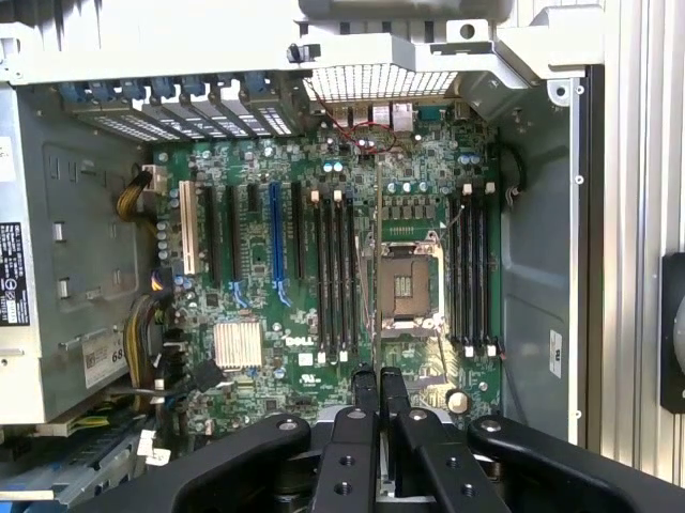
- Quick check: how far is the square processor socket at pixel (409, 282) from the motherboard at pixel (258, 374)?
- approx 17.0 centimetres
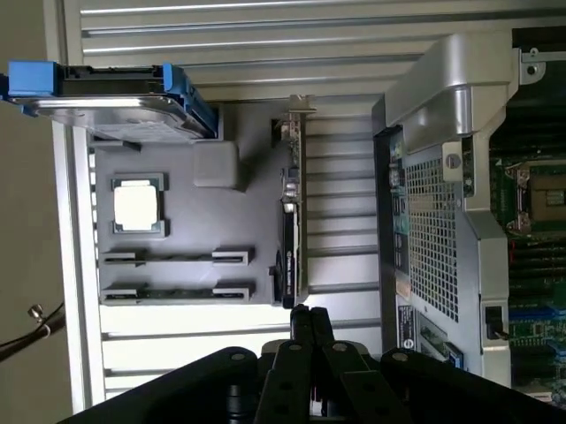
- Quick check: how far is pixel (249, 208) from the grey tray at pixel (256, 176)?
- approx 3.3 centimetres
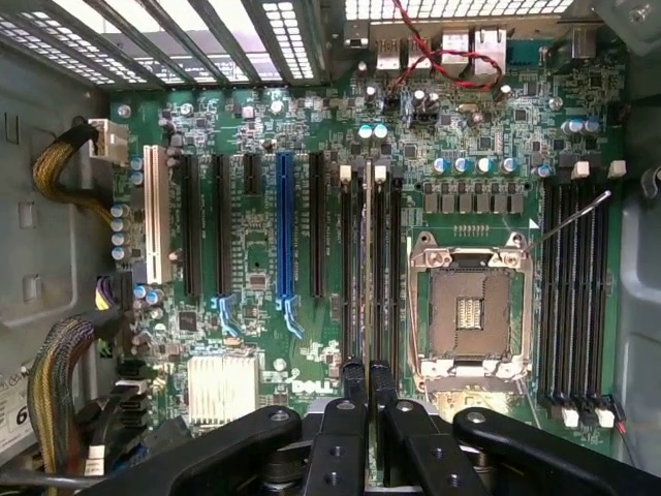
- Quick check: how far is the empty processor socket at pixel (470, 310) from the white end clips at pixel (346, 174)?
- approx 11.4 centimetres
